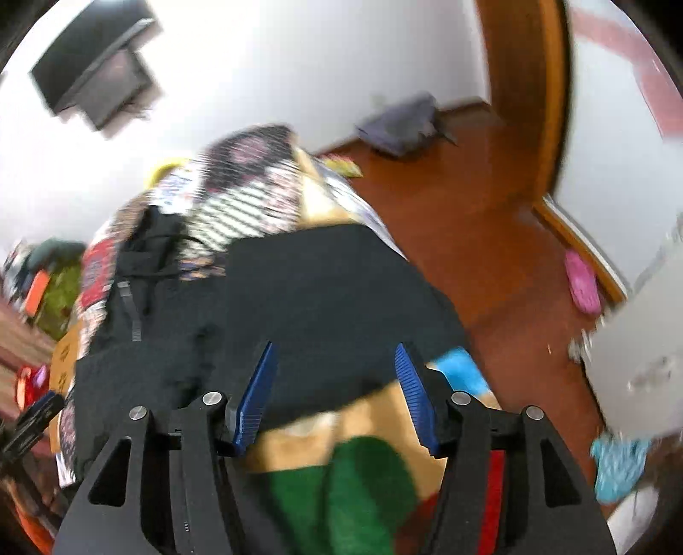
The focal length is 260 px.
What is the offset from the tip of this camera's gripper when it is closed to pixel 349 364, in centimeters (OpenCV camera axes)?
(1.3, 3.1, 8.2)

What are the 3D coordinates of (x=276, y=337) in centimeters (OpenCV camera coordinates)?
(-4.9, 4.7, 22.1)

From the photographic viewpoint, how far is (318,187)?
0.50 meters

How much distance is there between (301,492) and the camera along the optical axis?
0.14 metres

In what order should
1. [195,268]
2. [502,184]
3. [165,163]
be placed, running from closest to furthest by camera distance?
1. [195,268]
2. [502,184]
3. [165,163]

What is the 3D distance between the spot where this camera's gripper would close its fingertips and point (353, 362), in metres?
0.09

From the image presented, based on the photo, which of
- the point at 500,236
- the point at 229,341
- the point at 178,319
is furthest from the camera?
the point at 500,236

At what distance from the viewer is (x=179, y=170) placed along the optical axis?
59.5 cm

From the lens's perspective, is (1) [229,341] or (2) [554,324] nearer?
(1) [229,341]

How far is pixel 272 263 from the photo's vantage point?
276 mm

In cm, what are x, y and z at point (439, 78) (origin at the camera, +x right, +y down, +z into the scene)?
(67.4, -128.7, 118.2)

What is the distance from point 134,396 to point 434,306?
42.4cm

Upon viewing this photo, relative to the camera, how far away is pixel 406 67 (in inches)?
43.32

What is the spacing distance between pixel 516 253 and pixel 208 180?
100.0cm

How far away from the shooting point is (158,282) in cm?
37.2

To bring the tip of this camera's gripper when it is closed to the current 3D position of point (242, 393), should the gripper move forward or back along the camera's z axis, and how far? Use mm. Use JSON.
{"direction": "back", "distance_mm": 51}

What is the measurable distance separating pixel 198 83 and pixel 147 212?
919mm

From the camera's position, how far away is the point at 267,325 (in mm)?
226

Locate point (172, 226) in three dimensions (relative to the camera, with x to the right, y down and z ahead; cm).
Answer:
(-32.0, -11.3, 44.7)

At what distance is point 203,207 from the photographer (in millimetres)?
531

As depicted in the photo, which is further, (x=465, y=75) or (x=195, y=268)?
(x=465, y=75)

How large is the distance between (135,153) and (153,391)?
1385 millimetres

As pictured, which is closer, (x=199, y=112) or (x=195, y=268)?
(x=195, y=268)

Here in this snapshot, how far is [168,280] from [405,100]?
62.79 inches

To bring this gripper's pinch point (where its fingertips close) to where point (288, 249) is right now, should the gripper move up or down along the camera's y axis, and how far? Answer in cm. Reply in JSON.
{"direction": "up", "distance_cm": 7.4}

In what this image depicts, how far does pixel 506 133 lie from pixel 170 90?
74.61 inches

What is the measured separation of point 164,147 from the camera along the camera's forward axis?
3.482 ft
